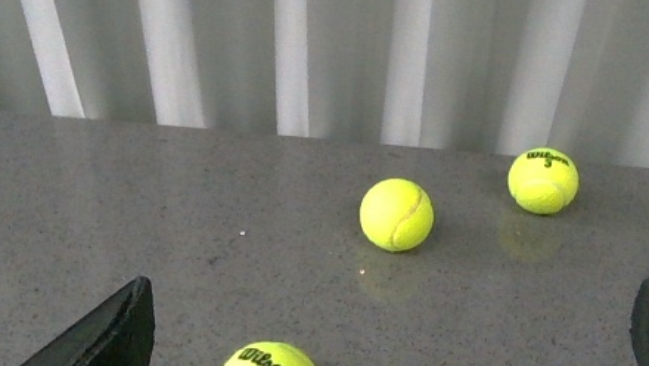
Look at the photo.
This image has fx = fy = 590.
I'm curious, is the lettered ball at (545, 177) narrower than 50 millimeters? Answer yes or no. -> No
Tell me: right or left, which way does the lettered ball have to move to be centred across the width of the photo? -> Left
